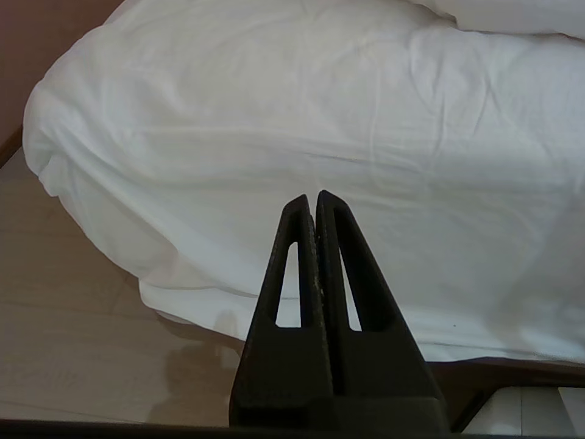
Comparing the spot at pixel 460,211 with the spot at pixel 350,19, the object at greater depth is the spot at pixel 350,19.
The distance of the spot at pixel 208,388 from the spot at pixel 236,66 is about 0.60 m.
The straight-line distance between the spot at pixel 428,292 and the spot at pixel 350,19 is 0.30 m.
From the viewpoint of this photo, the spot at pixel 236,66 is 0.37 m away.
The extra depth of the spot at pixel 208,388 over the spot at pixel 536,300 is 0.33 m.
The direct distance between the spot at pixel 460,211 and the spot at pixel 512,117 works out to 0.08 m.
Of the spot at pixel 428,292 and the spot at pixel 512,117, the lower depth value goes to the spot at pixel 512,117.
